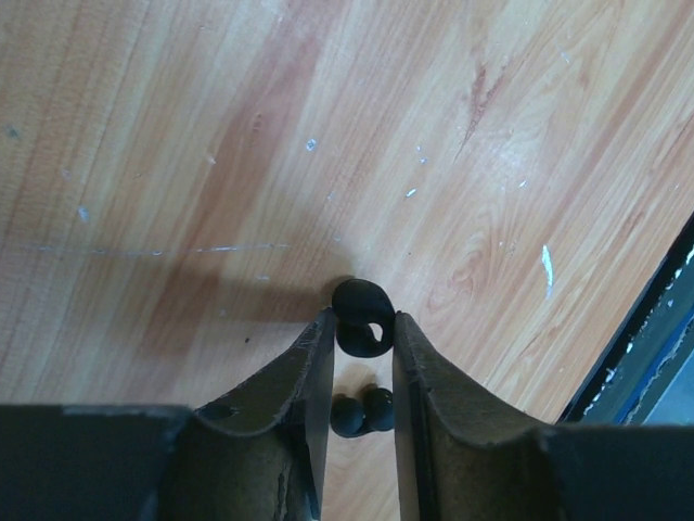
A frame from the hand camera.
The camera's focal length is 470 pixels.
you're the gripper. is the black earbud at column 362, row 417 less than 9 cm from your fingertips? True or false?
True.
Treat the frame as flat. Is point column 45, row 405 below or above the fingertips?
Below.
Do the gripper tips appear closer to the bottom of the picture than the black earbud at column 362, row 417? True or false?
False.
